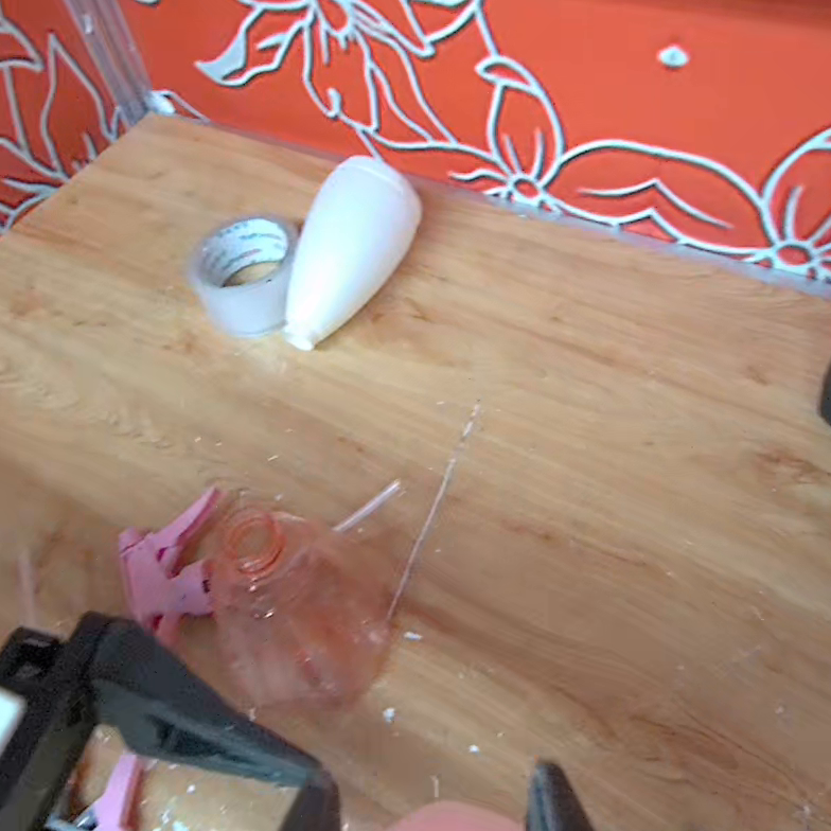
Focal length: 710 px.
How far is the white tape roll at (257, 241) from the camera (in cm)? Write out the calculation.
True span ≈ 10.1 cm
Opposite edges: (229, 333), (246, 218)
Span in the image = √((246 - 229)² + (333 - 218)²) = 116 px
Depth = focal length · true span / span in the image = 710 · 10.1 / 116 = 61.8 cm
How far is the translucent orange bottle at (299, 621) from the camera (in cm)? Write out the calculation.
True span ≈ 9.4 cm
Opposite edges: (296, 516), (303, 701)
Span in the image = √((303 - 296)² + (701 - 516)²) = 185 px
Depth = focal length · true span / span in the image = 710 · 9.4 / 185 = 36.1 cm
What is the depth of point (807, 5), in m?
0.447
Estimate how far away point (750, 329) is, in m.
0.526
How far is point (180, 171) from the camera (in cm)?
75.5
